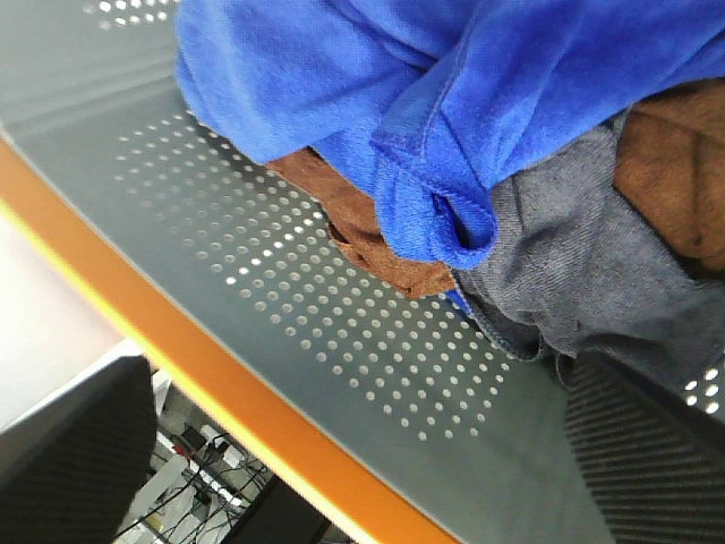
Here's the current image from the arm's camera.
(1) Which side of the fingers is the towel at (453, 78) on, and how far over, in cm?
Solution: That's 3.8 centimeters to the right.
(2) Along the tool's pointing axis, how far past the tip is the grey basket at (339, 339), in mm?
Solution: Looks like 155 millimeters.
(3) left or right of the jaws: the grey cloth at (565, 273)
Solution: It's right for the grey cloth at (565, 273).
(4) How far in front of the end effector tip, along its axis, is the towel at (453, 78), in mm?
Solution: The towel at (453, 78) is 127 millimeters ahead.
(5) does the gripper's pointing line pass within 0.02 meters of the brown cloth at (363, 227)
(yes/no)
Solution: No.
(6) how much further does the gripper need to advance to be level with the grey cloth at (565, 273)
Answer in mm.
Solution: 144 millimeters along the approach axis.
